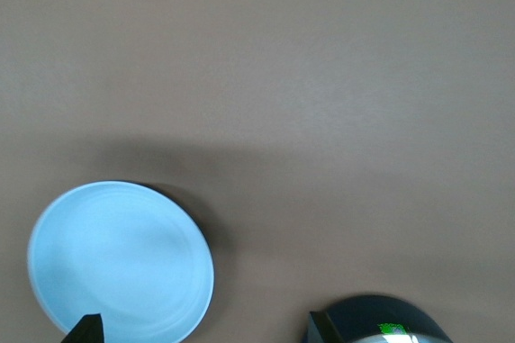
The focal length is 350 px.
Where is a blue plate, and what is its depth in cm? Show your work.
Position in the image: (117, 251)
Endpoints: (35, 225), (206, 308)
Apparent size = √((206 - 35)² + (308 - 225)²) = 190 px
Physical size ≈ 19.4 cm
Distance from the camera = focal length · physical size / apparent size = 350 · 19.4 / 190 = 35.7 cm
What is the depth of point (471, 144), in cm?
31.7
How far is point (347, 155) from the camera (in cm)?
33.2
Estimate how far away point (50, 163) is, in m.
0.372
